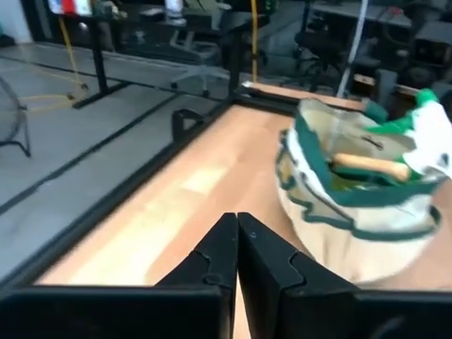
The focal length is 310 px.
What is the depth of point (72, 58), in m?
3.912
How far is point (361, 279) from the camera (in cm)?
30.8
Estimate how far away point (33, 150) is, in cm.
216.8
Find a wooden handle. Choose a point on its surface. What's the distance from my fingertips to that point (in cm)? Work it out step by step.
Where the fingertips would meet: at (234, 225), depth: about 11.0 cm
Wooden handle: at (370, 168), depth: about 30.8 cm
Ahead = object depth - fingertip depth = 30.8 - 11.0 = 19.8 cm
Right of the fingertips: about 15.7 cm
Down from the fingertips: about -2.3 cm
Total distance = sqrt(ahead^2 + right^2 + down^2) = sqrt(19.8^2 + 15.7^2 + (-2.3)^2) = 25.4 cm
